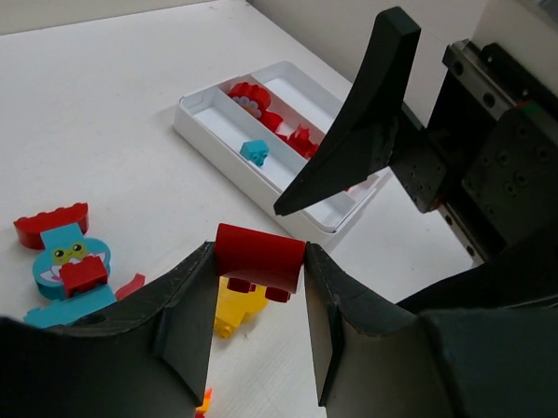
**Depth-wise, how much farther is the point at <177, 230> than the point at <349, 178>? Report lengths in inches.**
7.6

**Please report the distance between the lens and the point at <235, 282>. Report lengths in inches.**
5.4

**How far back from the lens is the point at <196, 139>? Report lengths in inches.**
18.9

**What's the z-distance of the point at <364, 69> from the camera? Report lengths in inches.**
6.8

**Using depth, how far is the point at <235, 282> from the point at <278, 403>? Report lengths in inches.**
10.2

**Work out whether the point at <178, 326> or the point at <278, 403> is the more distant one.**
point at <278, 403>

